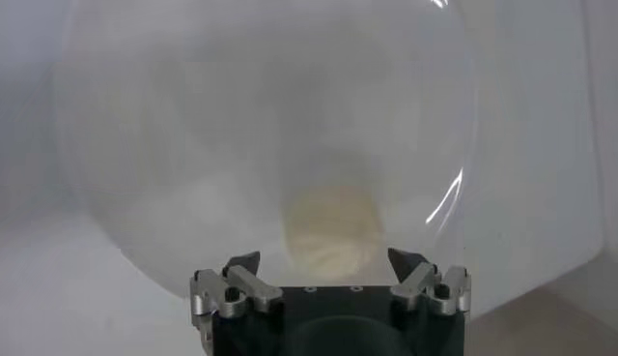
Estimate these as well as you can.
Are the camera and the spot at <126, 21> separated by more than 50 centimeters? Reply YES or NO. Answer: NO
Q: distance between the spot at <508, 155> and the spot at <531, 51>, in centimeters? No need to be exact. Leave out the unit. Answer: 10
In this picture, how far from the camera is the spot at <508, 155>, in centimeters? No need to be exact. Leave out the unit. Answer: 31
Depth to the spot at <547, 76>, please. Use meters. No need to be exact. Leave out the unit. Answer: 0.31
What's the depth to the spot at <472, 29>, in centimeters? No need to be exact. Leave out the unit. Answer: 28
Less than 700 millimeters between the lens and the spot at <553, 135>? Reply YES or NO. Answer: YES
